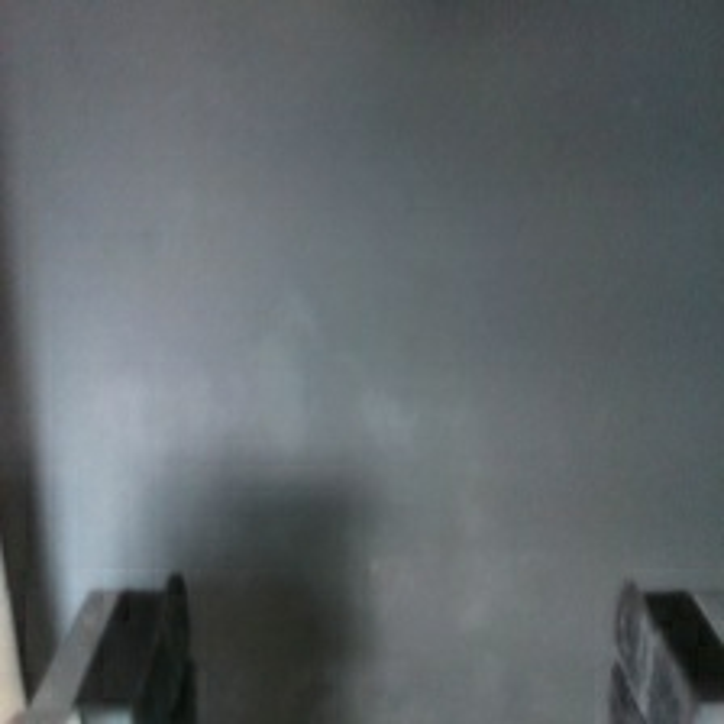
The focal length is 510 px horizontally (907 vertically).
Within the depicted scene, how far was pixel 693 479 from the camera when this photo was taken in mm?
158

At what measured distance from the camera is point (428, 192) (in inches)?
5.28

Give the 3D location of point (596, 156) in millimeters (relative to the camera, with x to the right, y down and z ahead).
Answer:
(60, -29, 134)

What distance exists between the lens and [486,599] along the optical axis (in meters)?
0.17

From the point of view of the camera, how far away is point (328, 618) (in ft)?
0.54

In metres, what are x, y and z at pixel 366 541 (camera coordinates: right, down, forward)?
(0.000, 0.032, 0.158)

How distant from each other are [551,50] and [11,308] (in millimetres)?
147

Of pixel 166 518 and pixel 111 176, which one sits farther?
pixel 166 518

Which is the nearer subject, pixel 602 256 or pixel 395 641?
pixel 602 256

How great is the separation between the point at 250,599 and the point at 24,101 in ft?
0.32

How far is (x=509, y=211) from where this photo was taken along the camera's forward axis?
0.446 ft

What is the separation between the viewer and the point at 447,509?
0.16 metres

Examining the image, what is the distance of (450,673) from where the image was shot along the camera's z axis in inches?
6.73

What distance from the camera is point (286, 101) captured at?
128 mm

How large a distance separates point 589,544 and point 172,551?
12.9cm

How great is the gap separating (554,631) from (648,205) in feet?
0.27

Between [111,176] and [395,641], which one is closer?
[111,176]

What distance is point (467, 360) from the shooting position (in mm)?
145

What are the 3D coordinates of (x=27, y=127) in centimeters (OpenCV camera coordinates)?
(-8.6, -3.3, 13.0)

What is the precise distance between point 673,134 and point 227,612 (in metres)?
0.15

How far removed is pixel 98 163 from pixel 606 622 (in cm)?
17.1
